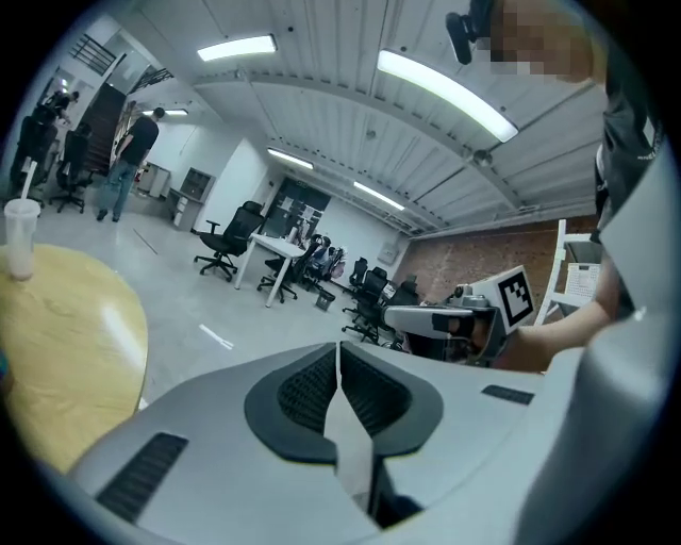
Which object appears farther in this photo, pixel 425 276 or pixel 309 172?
pixel 309 172

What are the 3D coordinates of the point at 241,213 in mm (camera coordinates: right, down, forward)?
(-1432, -813, 2088)

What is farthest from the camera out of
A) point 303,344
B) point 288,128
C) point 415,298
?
point 288,128

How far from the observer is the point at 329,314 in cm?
257.1

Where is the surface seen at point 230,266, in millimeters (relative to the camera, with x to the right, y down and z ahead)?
(-1523, -26, 2020)

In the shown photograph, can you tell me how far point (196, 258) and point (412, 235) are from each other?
15.790 ft

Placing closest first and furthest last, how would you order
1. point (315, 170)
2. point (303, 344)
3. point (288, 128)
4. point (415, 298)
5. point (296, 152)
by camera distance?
point (303, 344), point (415, 298), point (288, 128), point (296, 152), point (315, 170)

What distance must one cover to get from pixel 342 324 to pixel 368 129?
2.969 meters

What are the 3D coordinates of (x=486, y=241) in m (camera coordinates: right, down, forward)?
(2.265, -0.419, 1.914)

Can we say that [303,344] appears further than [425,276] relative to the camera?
No

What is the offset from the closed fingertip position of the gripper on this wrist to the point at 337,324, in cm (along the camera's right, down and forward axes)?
(-1.4, 80.1, 227.1)

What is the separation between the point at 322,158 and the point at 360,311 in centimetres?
331.3

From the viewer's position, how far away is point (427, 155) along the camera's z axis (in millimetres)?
1825

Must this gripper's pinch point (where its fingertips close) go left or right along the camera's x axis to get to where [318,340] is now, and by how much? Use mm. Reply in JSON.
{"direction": "left", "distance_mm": 228}

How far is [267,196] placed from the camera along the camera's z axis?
14.799 ft

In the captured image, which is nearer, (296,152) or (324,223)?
(296,152)

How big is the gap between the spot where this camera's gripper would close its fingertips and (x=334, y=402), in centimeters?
126.8

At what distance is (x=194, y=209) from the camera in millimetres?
2408

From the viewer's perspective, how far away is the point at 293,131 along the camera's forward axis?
2.563 m

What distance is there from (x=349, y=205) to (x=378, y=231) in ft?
3.705

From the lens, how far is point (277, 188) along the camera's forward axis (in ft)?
15.092

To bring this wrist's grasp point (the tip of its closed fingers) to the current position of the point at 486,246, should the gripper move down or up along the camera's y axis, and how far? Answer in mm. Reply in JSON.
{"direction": "up", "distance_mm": 384}

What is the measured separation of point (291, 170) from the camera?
169.72 inches

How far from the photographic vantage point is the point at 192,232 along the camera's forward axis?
102.57 inches

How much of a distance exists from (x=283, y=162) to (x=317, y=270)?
332.1cm

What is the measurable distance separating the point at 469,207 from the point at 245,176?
4758mm

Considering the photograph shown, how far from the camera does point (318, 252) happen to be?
10.600 ft
